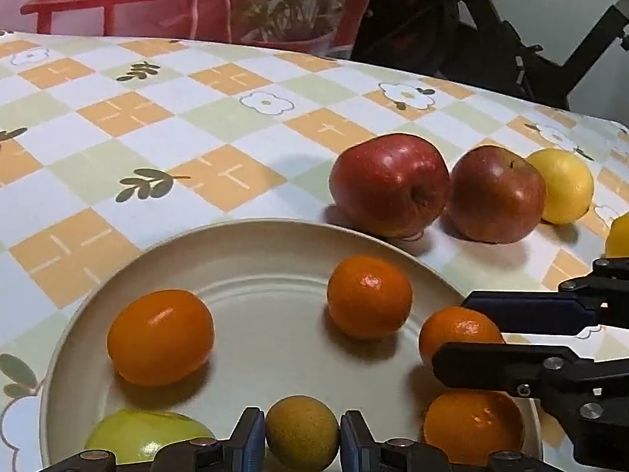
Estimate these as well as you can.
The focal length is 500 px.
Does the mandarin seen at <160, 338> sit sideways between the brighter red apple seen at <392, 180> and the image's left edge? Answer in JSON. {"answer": "yes"}
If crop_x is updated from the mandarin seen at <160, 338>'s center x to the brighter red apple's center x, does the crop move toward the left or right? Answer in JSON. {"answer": "right"}
